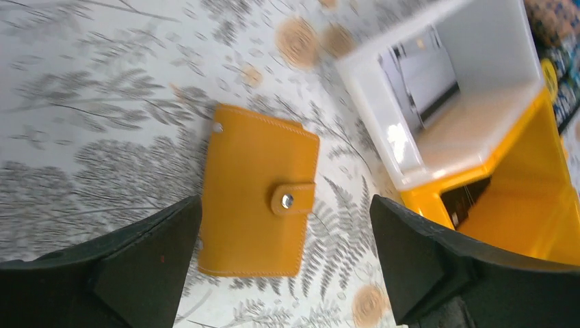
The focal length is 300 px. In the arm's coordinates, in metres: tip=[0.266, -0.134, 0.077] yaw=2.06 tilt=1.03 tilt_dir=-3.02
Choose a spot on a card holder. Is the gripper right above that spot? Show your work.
Card holder: pixel (262, 150)
Going straight down, the gripper lands at: (249, 199)
Offset right in the picture: about 0.009 m
Offset up in the picture: about 0.032 m
Picture right, in the arm's axes = (cos(yaw), sin(yaw)) = (cos(2.06), sin(2.06)) = (-0.470, 0.883)
Picture up, in the arm's axes = (-sin(yaw), cos(yaw)) = (-0.883, -0.470)
Move = offset right * picture right + offset up * picture up = 0.009 * (-0.470, 0.883) + 0.032 * (-0.883, -0.470) = (-0.032, -0.007) m
New position = tip + move = (0.266, -0.134) + (-0.032, -0.007) = (0.234, -0.141) m
Distance to move = sqrt((-0.032)^2 + (-0.007)^2) = 0.033 m
Lined up (within 0.02 m)? 0.033 >= 0.02, so no
